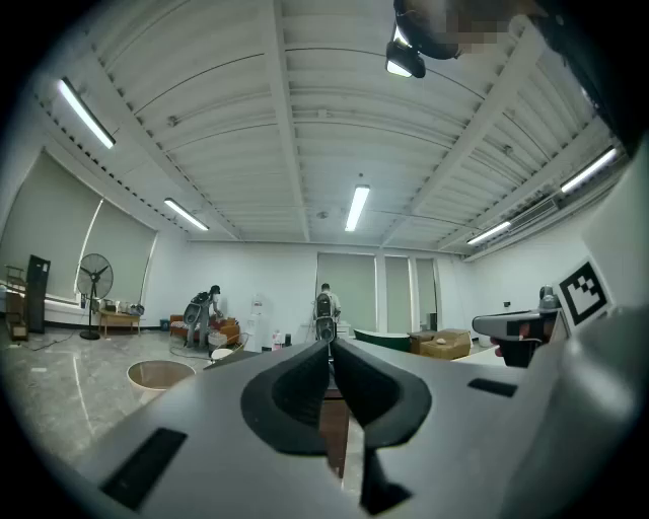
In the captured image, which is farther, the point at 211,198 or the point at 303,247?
the point at 303,247

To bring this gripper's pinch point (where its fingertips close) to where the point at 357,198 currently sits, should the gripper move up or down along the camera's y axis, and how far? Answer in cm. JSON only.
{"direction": "up", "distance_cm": 87.8}

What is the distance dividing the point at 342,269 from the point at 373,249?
3.243 feet

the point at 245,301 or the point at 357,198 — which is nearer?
the point at 357,198

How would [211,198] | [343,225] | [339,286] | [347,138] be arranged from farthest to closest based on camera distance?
1. [339,286]
2. [343,225]
3. [211,198]
4. [347,138]

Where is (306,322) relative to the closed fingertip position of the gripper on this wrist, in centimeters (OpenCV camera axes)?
(-48.5, 137.5, 323.4)

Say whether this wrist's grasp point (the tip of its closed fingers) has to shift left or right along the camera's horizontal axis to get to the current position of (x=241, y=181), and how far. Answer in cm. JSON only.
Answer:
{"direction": "left", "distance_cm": 130.4}

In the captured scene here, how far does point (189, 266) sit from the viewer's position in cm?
348.1

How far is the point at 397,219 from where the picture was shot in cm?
285.7

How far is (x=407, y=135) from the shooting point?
1.245m

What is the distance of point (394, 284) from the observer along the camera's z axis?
12.254ft

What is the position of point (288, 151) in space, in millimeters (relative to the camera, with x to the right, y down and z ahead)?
(-404, -1131, 1360)

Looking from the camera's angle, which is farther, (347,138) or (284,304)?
(284,304)

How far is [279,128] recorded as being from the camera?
3.609 ft

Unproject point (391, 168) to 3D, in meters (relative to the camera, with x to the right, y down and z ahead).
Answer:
(0.834, -1.196, 1.726)

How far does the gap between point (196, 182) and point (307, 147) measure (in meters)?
1.937

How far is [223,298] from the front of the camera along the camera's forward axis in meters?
3.360

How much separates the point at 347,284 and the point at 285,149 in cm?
310.5

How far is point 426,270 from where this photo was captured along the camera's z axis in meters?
3.879

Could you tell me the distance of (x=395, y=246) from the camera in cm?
371.3

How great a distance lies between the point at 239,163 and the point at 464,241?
5.329 metres

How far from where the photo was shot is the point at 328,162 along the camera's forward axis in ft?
5.643

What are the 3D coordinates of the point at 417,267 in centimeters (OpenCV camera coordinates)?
(248.6, 17.8, 389.1)

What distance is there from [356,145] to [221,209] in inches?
107.92

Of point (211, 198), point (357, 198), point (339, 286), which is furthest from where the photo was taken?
point (339, 286)

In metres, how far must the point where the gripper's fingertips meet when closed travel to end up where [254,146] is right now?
2.110

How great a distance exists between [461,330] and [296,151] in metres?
3.775
